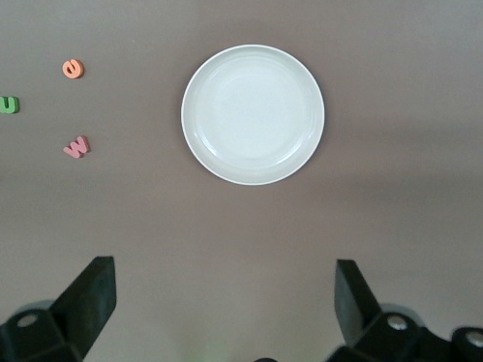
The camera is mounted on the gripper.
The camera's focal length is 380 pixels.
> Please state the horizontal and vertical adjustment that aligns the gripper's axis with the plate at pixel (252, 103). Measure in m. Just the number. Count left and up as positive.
[-0.013, 0.056]
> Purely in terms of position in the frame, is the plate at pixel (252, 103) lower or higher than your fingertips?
higher
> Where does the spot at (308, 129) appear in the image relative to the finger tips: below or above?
above
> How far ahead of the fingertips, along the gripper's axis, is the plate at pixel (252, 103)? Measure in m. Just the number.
0.379
